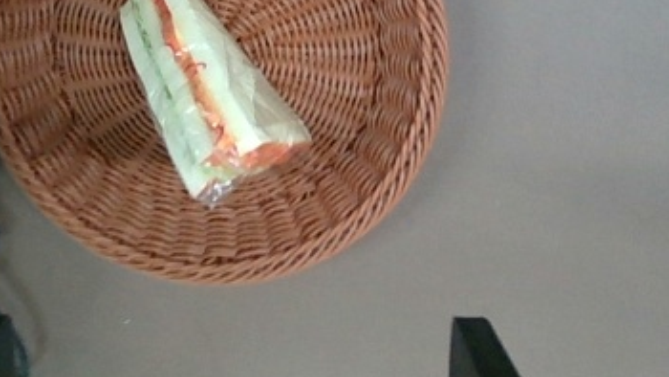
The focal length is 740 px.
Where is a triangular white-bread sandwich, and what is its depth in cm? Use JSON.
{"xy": [226, 127], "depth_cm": 39.4}
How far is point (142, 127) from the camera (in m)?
0.505
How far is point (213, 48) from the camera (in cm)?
42.0
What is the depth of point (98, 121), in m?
0.509
